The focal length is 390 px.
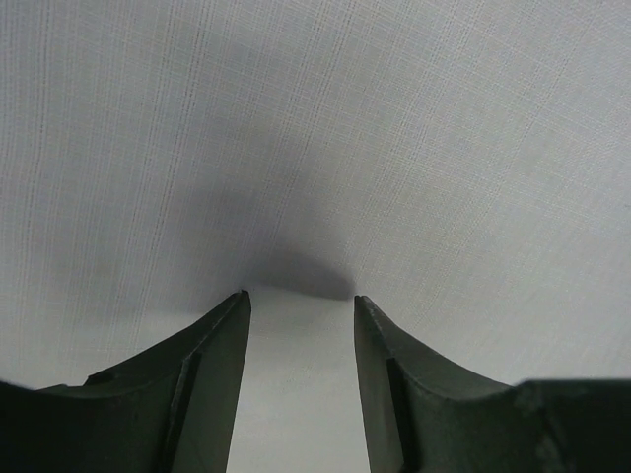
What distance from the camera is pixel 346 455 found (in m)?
0.212

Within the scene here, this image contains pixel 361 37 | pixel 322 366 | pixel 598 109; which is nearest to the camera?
pixel 361 37

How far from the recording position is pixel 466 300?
173mm

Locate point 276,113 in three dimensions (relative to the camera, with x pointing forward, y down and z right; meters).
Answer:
(0.121, -0.040, -0.014)

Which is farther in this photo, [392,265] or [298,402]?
[298,402]

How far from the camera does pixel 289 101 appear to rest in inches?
4.74

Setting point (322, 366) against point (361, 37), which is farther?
point (322, 366)

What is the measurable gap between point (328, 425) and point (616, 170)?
0.175 meters

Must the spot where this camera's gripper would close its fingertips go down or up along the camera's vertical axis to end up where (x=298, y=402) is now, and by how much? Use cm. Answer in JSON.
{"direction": "down", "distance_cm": 5.4}

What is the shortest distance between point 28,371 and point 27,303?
0.110 ft

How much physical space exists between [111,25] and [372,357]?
113 mm

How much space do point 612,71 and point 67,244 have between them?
0.199 meters

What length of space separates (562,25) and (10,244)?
0.641ft

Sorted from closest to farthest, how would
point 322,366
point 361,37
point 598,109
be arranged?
point 361,37, point 598,109, point 322,366

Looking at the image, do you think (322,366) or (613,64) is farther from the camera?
(322,366)

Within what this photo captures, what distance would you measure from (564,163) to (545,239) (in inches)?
1.34

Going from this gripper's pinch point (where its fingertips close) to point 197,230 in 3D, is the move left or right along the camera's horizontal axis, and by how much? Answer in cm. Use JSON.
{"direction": "left", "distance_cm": 3.6}

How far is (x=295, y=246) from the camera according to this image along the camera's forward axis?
0.145m

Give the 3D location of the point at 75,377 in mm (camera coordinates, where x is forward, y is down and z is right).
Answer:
(156, 57, -101)

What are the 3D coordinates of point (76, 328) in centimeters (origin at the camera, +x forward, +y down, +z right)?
(14.5, 3.4, -9.4)

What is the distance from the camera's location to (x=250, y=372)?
0.561ft

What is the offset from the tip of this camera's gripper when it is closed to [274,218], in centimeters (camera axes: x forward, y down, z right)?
(-1.0, -3.2, -0.9)

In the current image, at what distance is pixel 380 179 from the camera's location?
13.8cm

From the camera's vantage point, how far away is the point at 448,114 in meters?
0.131

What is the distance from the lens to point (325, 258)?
0.491 ft

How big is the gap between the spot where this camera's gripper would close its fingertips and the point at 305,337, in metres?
0.026

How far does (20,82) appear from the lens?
0.106m
